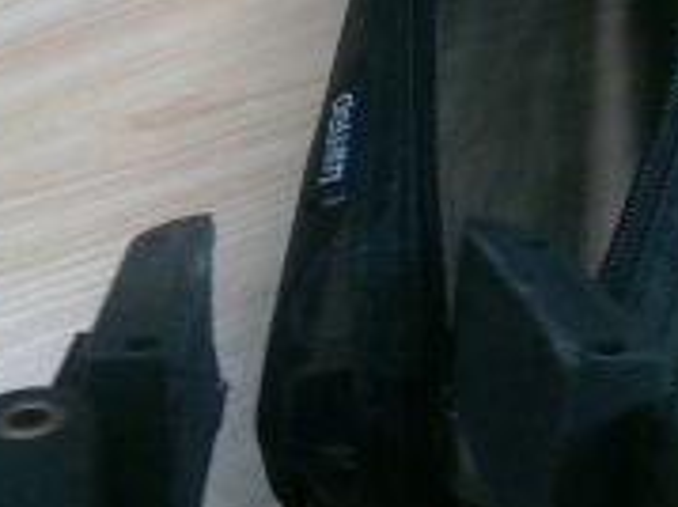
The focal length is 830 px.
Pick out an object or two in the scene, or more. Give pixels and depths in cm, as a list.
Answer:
- pouch (573, 88): 22.9 cm

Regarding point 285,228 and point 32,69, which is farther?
point 32,69

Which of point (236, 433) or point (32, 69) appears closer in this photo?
point (236, 433)

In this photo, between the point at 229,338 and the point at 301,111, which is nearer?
the point at 229,338

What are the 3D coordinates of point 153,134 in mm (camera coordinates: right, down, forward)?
(-49, -31, 213)

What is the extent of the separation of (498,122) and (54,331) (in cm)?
12.4

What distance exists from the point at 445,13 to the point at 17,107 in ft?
0.407

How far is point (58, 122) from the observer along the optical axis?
0.213m

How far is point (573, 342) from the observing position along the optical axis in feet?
0.264

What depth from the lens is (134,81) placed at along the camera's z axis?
222 mm

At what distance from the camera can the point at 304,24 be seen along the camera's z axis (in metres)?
0.238

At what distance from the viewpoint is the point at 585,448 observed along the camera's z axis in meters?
0.080

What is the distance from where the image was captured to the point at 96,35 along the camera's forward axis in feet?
0.757

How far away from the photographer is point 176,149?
21.1 cm

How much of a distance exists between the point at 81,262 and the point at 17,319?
2.0 centimetres

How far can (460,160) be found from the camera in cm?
21.4

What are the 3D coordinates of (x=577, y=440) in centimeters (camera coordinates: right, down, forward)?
(2.2, 1.8, 8.0)

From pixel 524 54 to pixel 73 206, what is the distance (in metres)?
0.130
